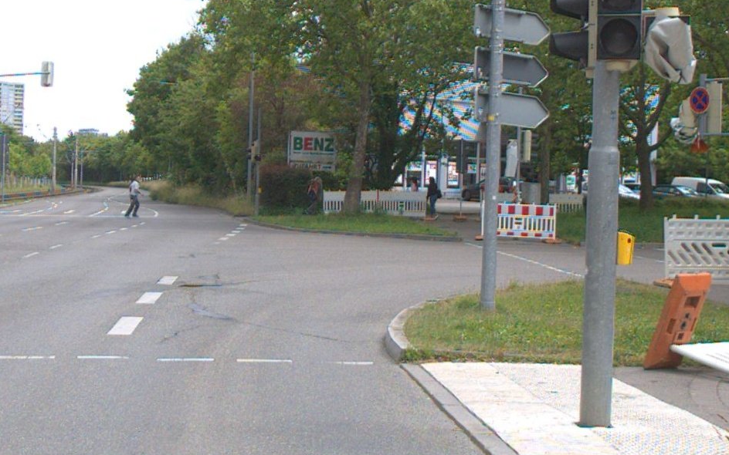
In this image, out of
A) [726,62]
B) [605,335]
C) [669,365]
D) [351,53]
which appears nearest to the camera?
[669,365]

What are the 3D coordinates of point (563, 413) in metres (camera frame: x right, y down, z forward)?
(1.31, 1.18, 8.45)

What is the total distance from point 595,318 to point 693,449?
6580 mm

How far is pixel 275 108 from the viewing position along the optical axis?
61.1 m

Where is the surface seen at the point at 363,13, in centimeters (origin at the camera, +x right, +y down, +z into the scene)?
(-4, -829, 5058)

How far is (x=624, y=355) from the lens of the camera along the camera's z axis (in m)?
11.3

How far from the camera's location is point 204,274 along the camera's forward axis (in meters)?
20.6

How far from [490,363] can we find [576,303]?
464cm

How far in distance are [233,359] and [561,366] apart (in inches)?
112

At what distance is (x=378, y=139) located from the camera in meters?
53.7

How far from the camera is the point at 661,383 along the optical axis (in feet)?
33.7

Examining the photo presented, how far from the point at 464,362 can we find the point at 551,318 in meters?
2.79

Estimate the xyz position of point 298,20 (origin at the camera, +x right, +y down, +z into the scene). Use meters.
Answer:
(-2.23, -6.66, 41.85)

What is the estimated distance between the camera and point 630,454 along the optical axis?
7310 mm

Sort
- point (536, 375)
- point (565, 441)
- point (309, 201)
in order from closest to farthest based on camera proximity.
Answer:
point (565, 441), point (536, 375), point (309, 201)

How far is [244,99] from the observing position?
198 feet

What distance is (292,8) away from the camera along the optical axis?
43.2m

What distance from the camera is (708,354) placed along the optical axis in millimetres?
10814

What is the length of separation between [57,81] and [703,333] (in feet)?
141

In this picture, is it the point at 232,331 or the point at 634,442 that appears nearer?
the point at 634,442

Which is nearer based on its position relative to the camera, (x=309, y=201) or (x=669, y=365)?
(x=669, y=365)

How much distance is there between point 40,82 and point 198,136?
20520 millimetres

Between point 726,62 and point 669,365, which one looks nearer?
point 669,365
